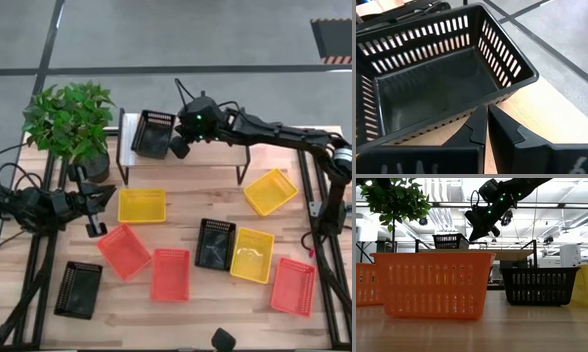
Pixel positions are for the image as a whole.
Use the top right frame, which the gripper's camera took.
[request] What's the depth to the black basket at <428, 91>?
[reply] 1ft
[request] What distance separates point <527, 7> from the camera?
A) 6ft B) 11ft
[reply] A
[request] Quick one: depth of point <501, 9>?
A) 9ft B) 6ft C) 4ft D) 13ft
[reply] B
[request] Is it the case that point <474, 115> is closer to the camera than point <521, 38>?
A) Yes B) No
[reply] A
